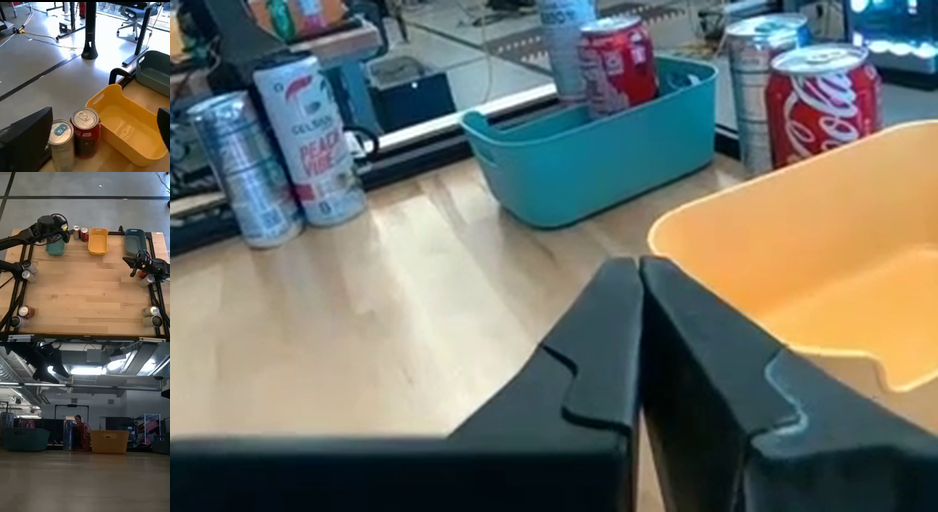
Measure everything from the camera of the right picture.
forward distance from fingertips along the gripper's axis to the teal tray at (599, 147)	39.5 cm
